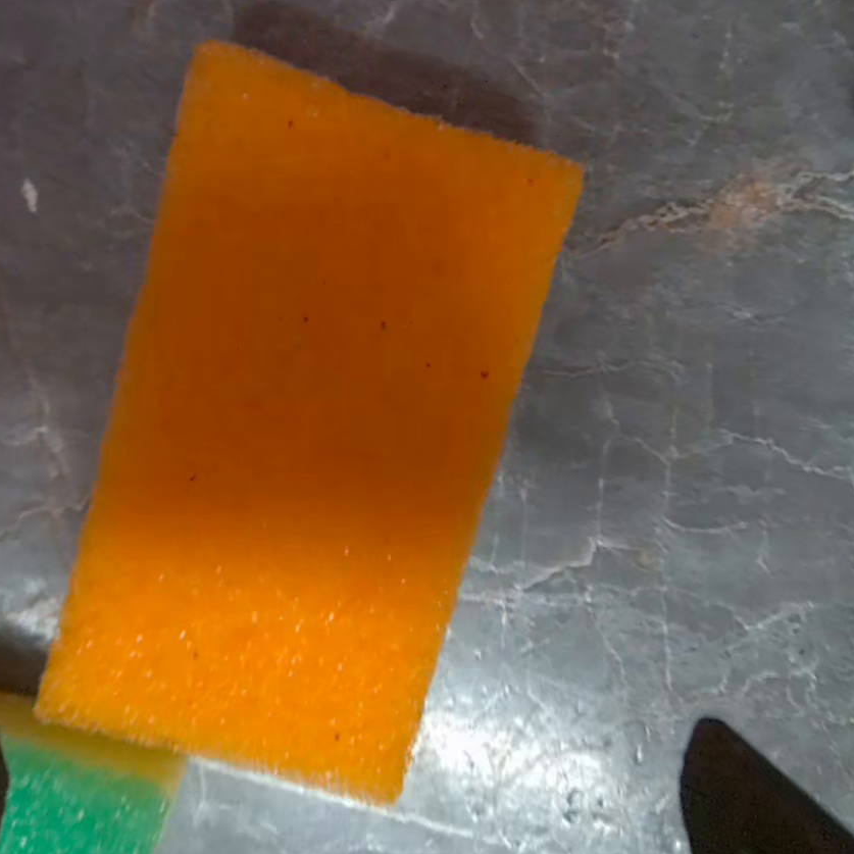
<question>How long is the orange sponge at pixel x=360, y=232 at its longest point (inches)? Round it. Digits only.</question>
<answer>4</answer>
<question>open gripper how much for the orange sponge at pixel x=360, y=232 (inches)? Round it. Digits only.</question>
<answer>3</answer>
<question>Could you work out the distance between the orange sponge at pixel x=360, y=232 and the green sponge at pixel x=95, y=789 (inches)? Round it. Digits only.</question>
<answer>4</answer>
<question>Find the distance between the green sponge at pixel x=95, y=789 and the camera. In inches, please. Round it. Digits only.</question>
<answer>5</answer>
